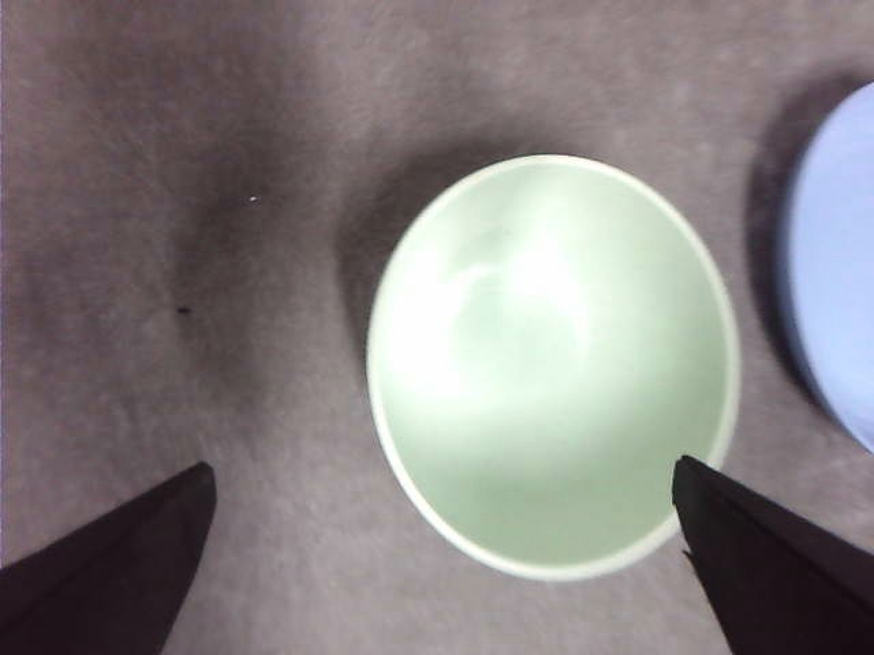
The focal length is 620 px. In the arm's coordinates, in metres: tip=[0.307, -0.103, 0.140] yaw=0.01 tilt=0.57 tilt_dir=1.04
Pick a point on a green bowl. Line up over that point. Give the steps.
Green bowl: pixel (553, 355)
Spot straight below the gripper: (380, 453)
Offset right in the picture ≈ 0.084 m
Offset up in the picture ≈ 0.034 m
Picture right, in the arm's axes = (cos(yaw), sin(yaw)) = (cos(0.01), sin(0.01)) = (1.000, 0.010)
Picture up, in the arm's axes = (-sin(yaw), cos(yaw)) = (-0.010, 1.000)
Move = offset right × picture right + offset up × picture up = 0.084 × (1.000, 0.010) + 0.034 × (-0.010, 1.000) = (0.084, 0.035) m
Target = tip + move = (0.307, -0.103) + (0.084, 0.035) = (0.391, -0.068) m
Length of the move = √(0.084² + 0.035²) = 0.091 m
Lined up before the move (within 0.02 m)? 0.091 ≥ 0.02, so no
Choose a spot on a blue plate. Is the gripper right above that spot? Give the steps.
Blue plate: pixel (826, 239)
Spot straight below the gripper: (380, 453)
Offset right in the picture ≈ 0.236 m
Offset up in the picture ≈ 0.096 m
Picture right, in the arm's axes = (cos(yaw), sin(yaw)) = (cos(0.01), sin(0.01)) = (1.000, 0.010)
Picture up, in the arm's axes = (-sin(yaw), cos(yaw)) = (-0.010, 1.000)
Move = offset right × picture right + offset up × picture up = 0.236 × (1.000, 0.010) + 0.096 × (-0.010, 1.000) = (0.235, 0.098) m
Target = tip + move = (0.307, -0.103) + (0.235, 0.098) = (0.542, -0.005) m
Length of the move = √(0.235² + 0.098²) = 0.255 m
Lined up (within 0.02 m)? 0.255 ≥ 0.02, so no
